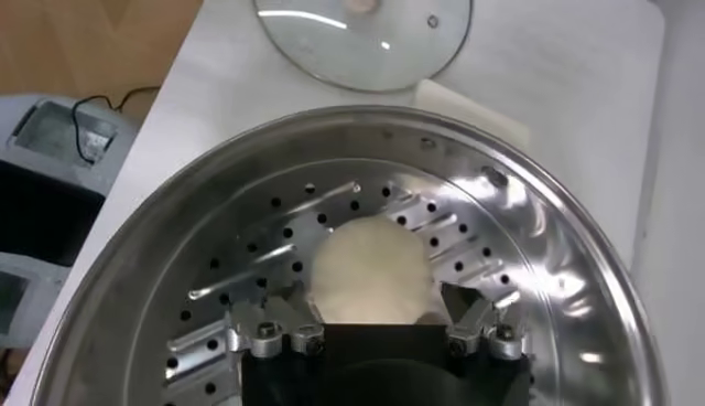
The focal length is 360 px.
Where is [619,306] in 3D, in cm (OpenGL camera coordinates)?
(14.5, -5.6, -19.6)

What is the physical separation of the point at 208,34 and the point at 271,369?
405mm

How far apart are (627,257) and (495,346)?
41.7cm

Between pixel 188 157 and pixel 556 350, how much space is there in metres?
0.376

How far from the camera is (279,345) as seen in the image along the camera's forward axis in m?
0.145

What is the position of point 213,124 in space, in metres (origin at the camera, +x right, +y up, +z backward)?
(-0.159, 0.089, -0.397)

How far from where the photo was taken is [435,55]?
453 mm

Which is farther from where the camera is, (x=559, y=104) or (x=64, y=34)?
(x=64, y=34)

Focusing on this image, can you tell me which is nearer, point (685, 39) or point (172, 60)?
point (685, 39)

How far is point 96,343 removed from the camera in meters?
0.170

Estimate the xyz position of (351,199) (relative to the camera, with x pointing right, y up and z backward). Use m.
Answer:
(-0.003, 0.004, -0.248)

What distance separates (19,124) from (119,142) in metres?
0.218

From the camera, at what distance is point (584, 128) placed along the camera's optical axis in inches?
18.57

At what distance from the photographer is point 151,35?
1.216m

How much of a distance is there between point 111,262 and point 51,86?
4.426 feet

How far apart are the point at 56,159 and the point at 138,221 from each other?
872mm

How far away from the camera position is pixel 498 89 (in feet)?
1.510

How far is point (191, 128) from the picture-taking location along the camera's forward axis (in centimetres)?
39.3

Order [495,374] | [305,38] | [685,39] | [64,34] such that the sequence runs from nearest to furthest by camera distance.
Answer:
[495,374], [305,38], [685,39], [64,34]

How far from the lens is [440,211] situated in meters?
0.240

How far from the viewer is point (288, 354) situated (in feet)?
0.474

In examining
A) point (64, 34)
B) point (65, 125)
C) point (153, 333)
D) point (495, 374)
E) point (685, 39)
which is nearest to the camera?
point (495, 374)

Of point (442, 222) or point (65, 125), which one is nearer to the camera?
point (442, 222)
